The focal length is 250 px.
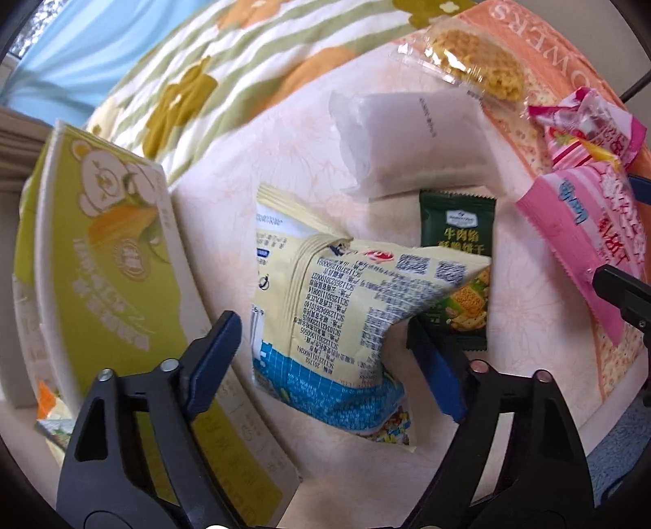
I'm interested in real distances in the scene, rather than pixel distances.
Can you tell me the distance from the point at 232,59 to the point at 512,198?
61.5 cm

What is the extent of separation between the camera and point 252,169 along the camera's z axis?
172mm

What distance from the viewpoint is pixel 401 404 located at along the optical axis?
0.303 ft

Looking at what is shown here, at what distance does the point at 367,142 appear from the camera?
0.12 meters

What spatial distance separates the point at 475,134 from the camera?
0.11 m

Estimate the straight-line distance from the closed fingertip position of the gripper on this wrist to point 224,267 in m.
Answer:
0.08

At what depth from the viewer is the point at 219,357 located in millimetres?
82

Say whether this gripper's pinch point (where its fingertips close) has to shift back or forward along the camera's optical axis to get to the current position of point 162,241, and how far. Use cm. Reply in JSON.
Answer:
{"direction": "forward", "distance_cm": 2.1}

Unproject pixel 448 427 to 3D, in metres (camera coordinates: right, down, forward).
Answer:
(0.083, 0.119, 0.120)

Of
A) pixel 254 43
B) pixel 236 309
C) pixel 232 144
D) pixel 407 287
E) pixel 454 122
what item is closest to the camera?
pixel 407 287

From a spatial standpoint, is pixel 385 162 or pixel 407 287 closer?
pixel 407 287

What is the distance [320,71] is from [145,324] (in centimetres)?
46.1

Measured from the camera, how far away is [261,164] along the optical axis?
171 mm

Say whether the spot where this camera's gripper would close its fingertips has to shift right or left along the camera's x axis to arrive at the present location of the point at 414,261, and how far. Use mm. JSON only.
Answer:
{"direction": "right", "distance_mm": 30}

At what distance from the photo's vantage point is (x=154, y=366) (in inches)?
3.76

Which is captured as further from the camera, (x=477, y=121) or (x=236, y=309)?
(x=236, y=309)

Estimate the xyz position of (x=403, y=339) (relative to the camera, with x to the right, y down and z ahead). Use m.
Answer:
(0.047, 0.053, 0.135)

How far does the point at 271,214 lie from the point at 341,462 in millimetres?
176

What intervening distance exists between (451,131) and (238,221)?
148 millimetres

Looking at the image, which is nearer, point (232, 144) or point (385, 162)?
point (385, 162)

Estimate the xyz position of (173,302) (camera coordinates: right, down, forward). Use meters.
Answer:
(-0.095, 0.034, 0.135)

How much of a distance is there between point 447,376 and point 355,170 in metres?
0.11

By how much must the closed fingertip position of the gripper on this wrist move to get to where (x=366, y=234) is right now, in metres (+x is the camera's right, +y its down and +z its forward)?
(0.025, -0.043, 0.017)

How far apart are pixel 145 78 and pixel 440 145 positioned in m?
0.94

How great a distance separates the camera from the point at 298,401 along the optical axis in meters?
0.09

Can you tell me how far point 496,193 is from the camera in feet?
0.42

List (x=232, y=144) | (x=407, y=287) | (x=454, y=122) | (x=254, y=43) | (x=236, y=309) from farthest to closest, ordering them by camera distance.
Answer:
(x=254, y=43)
(x=232, y=144)
(x=236, y=309)
(x=454, y=122)
(x=407, y=287)
